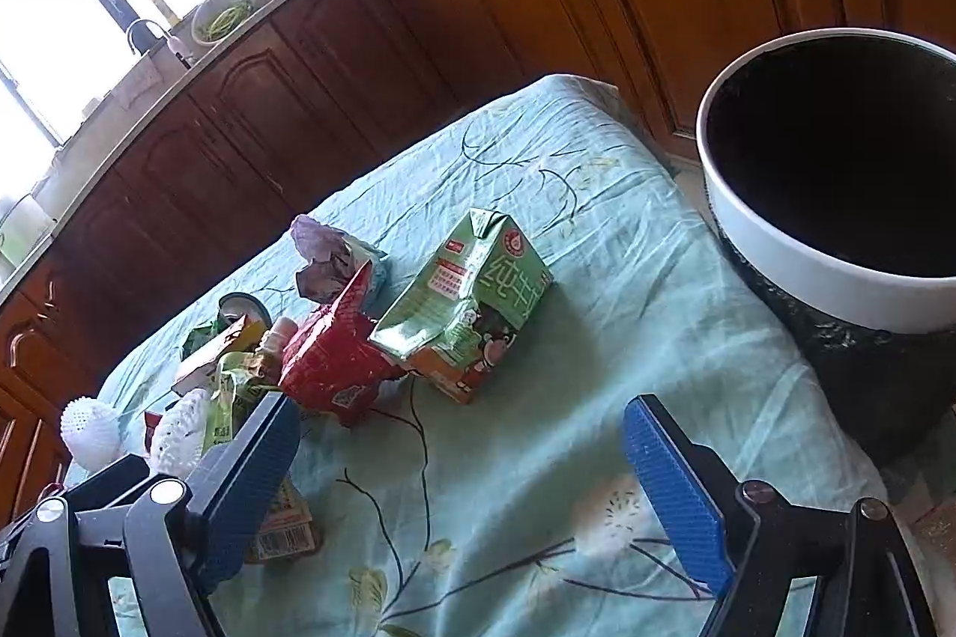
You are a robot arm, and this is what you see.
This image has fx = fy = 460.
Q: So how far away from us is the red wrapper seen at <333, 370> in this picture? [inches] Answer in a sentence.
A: The red wrapper seen at <333, 370> is at a depth of 8.3 in.
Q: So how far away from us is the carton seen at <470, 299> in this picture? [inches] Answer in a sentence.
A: The carton seen at <470, 299> is at a depth of 7.9 in.
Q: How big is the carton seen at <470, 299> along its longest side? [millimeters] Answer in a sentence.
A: Lengthwise, the carton seen at <470, 299> comes in at around 78 mm.
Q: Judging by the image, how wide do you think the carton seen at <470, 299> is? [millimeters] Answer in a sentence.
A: The physical width of the carton seen at <470, 299> comes out to 54 mm.
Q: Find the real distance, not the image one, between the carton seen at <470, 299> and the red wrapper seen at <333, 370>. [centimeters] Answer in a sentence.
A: From the carton seen at <470, 299> to the red wrapper seen at <333, 370> it is 7.5 cm.
